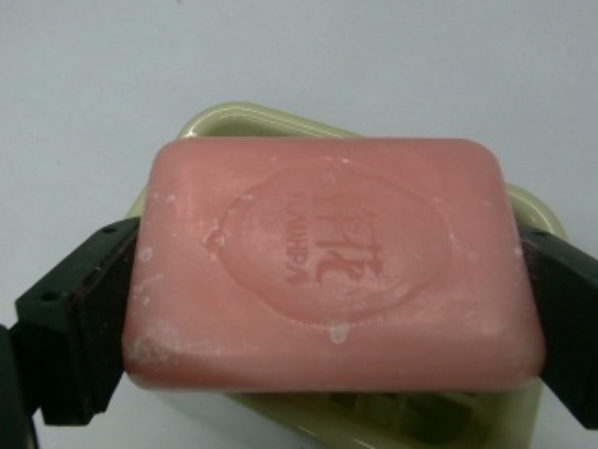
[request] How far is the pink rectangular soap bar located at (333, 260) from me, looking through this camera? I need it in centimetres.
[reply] about 7.4 cm
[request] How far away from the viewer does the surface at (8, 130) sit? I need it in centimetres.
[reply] about 18.2 cm
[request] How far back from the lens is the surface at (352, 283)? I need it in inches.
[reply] about 2.8 in
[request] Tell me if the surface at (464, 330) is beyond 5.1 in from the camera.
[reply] nope
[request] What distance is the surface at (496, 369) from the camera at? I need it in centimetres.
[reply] about 6.9 cm
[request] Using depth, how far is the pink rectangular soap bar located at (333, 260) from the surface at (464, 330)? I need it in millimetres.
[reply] about 25 mm
